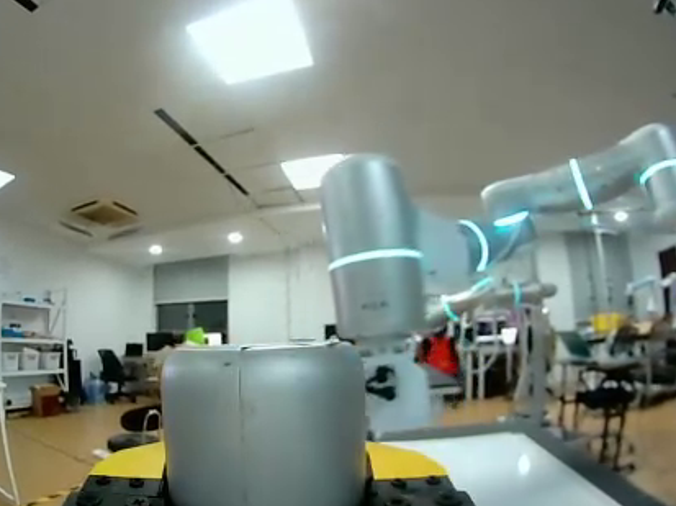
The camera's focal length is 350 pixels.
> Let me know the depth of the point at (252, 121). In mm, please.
approximately 2541 millimeters
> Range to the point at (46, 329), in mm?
approximately 3489 millimeters
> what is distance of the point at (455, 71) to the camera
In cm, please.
approximately 210.1 centimeters
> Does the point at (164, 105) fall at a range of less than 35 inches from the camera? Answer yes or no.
no
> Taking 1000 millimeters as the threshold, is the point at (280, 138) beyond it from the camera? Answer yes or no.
yes
